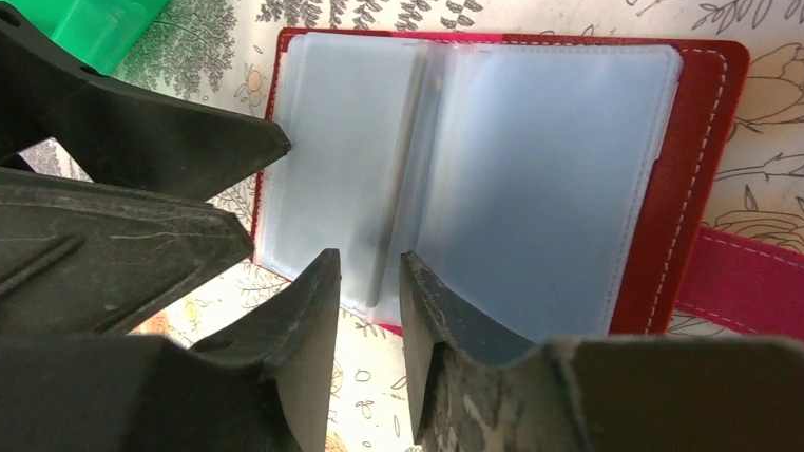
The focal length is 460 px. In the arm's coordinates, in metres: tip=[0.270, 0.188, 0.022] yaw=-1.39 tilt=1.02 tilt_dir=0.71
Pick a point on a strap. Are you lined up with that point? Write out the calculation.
Strap: at (747, 287)
Spot straight below the gripper: (380, 257)
Offset right in the image: about 0.097 m
Offset up in the image: about 0.001 m
Image right, in the arm's axes = (cos(yaw), sin(yaw)) = (cos(-1.39), sin(-1.39)) = (0.180, -0.984)
Image up, in the arm's axes = (-sin(yaw), cos(yaw)) = (0.984, 0.180)
Move = offset right * image right + offset up * image up = 0.097 * (0.180, -0.984) + 0.001 * (0.984, 0.180) = (0.018, -0.095) m
New position = tip + move = (0.270, 0.188) + (0.018, -0.095) = (0.288, 0.093) m
Distance to move = sqrt(0.018^2 + (-0.095)^2) = 0.097 m
Lined up (within 0.02 m)? 0.097 >= 0.02, so no
